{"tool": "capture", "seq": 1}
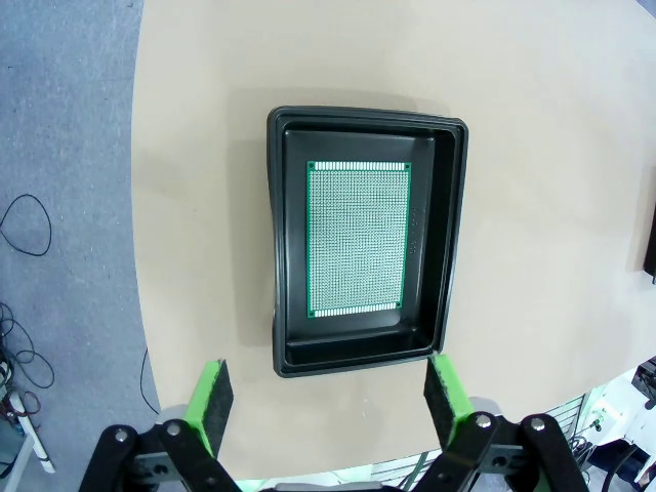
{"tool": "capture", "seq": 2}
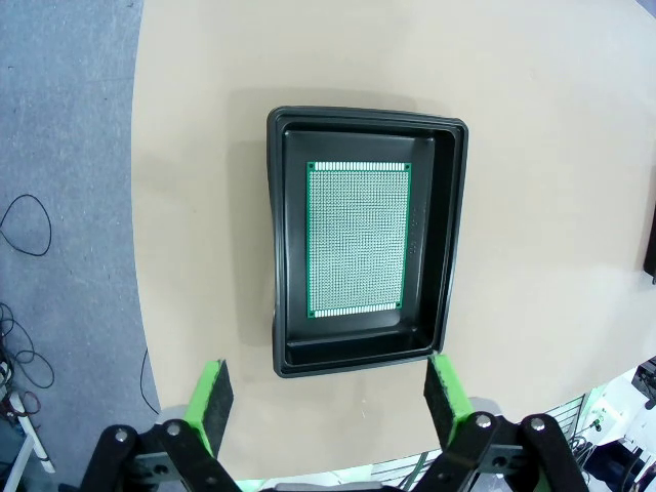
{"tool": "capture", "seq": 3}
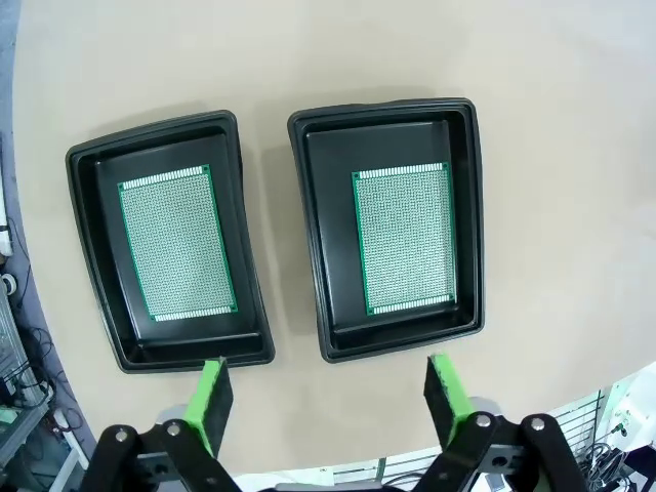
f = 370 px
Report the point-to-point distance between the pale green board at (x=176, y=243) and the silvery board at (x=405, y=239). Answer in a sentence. The pale green board at (x=176, y=243) and the silvery board at (x=405, y=239) sit about 0.183 m from each other.
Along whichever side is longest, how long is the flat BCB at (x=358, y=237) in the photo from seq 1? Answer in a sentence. The real-world length of the flat BCB at (x=358, y=237) in the photo from seq 1 comes to approximately 0.117 m.
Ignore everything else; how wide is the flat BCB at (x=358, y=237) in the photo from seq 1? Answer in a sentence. The flat BCB at (x=358, y=237) in the photo from seq 1 measures 0.078 m across.
